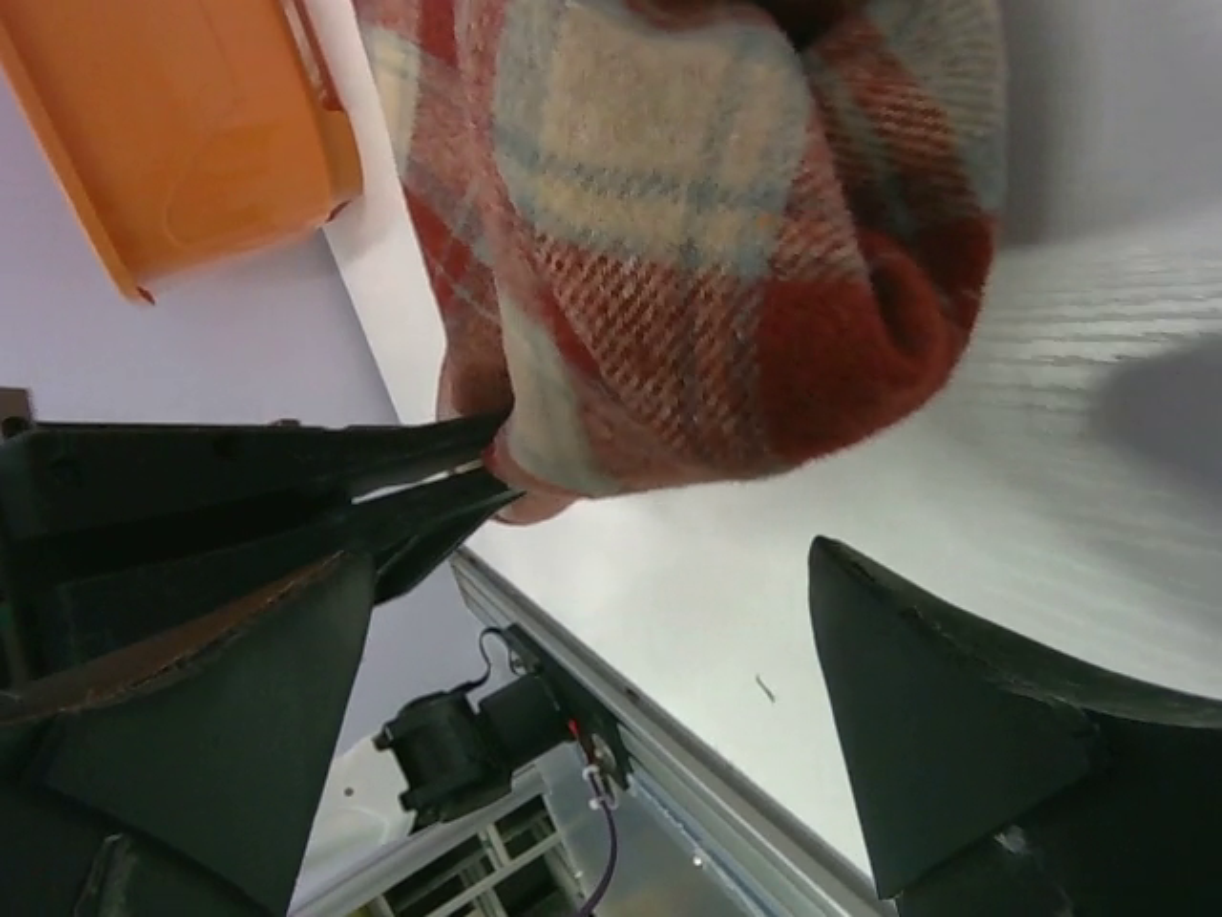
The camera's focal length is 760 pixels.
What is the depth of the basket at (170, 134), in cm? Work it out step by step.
Real span ~ 17.1 cm
Edge pixels: (50, 162), (319, 43)
Span in the image = sqrt((319 - 50)**2 + (162 - 43)**2) = 294 px
Distance from the camera = focal length * real span / span in the image = 760 * 17.1 / 294 = 44.2 cm
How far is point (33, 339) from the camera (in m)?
0.66
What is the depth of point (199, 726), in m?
0.09
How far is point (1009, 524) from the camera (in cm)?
16.0
